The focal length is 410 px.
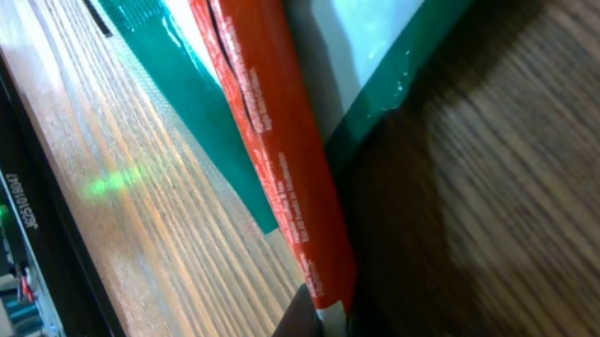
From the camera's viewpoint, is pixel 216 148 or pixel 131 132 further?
pixel 131 132

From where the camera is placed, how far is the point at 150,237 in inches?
7.58

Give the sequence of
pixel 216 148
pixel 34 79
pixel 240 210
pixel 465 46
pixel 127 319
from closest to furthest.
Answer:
pixel 465 46 → pixel 216 148 → pixel 240 210 → pixel 127 319 → pixel 34 79

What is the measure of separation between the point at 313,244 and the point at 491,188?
3.2 centimetres

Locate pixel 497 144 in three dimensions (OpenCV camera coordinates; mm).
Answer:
(32, -4, 63)

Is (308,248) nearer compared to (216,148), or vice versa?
(308,248)

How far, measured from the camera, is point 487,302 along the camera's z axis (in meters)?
0.072

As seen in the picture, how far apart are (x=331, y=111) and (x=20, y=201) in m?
0.287

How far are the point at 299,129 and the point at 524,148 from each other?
0.037 metres

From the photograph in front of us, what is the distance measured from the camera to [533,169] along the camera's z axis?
2.38 inches

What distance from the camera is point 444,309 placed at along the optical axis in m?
0.080

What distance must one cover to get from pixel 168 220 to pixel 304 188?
0.376ft

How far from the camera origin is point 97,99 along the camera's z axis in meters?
0.202

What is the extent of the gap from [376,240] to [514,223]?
1.21 inches

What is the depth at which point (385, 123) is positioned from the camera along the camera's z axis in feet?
0.258

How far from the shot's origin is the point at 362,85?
6.7cm

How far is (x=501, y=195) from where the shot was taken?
0.065 m

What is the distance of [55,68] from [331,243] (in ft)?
0.752

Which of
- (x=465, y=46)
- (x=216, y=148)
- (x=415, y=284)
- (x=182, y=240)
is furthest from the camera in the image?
(x=182, y=240)

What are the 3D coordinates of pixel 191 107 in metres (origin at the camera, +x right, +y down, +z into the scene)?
(-0.028, -0.016, 0.108)

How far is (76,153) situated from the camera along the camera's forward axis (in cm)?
25.0

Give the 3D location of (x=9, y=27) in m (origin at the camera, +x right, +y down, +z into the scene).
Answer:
(-0.203, -0.100, 0.302)

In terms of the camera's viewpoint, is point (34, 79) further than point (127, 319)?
Yes
